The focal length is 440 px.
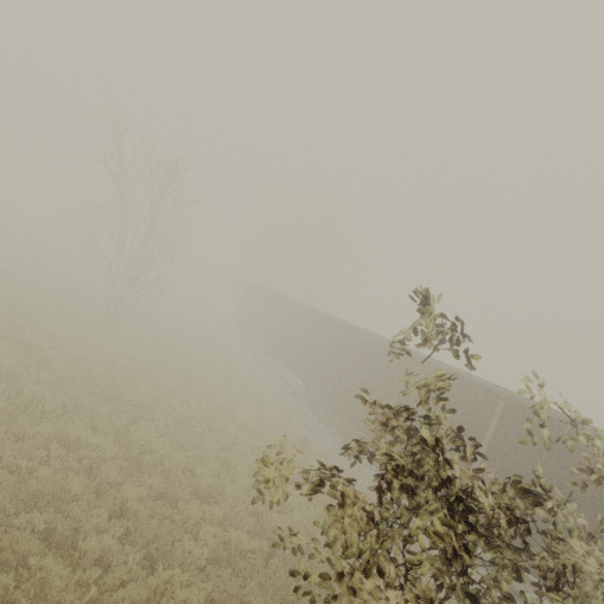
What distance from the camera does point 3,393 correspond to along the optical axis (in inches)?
464

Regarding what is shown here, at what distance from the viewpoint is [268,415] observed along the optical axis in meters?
20.3

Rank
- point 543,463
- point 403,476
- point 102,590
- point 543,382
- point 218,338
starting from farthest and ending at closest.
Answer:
1. point 218,338
2. point 543,463
3. point 102,590
4. point 543,382
5. point 403,476

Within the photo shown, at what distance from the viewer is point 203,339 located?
32057 mm

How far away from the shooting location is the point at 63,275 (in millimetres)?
32286

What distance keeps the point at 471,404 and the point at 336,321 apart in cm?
995

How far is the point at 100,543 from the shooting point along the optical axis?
7913 mm

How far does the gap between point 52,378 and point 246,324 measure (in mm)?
20610

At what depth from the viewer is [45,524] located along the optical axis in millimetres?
7921

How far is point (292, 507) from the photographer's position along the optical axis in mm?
12874

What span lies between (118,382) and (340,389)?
31.4 ft

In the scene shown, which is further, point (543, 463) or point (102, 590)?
point (543, 463)

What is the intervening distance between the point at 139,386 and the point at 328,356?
935cm

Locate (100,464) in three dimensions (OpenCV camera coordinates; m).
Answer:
(-4.30, 3.50, 9.94)

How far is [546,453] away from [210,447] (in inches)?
373

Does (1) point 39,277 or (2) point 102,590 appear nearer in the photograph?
(2) point 102,590

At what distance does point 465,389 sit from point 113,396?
37.5ft

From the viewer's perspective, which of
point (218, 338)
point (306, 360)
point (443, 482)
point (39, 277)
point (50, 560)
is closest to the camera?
point (443, 482)

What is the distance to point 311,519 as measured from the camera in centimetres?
1219

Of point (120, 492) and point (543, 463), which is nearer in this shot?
point (120, 492)
